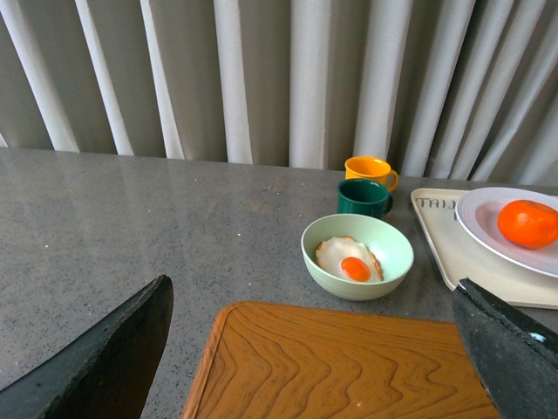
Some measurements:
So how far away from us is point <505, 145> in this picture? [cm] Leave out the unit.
62.2
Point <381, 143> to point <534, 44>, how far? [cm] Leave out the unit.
26.9
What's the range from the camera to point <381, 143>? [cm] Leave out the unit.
64.4
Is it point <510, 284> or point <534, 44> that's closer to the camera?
point <510, 284>
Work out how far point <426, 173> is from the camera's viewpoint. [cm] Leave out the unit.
69.4
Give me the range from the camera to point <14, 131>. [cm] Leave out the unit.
75.8
